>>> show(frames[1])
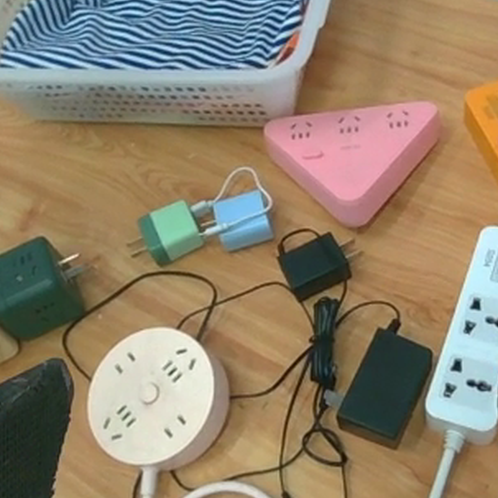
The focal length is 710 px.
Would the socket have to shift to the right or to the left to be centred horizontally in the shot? Left
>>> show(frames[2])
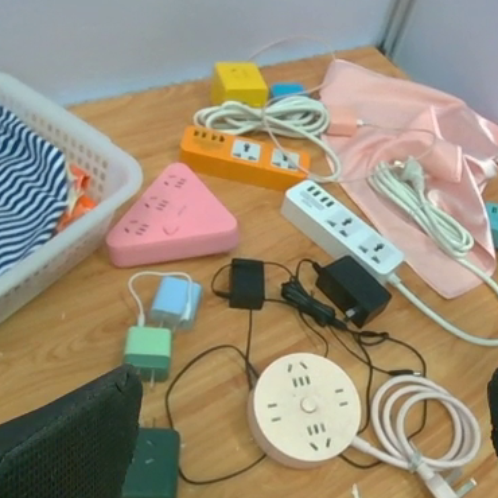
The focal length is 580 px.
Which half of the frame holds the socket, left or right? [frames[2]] Right
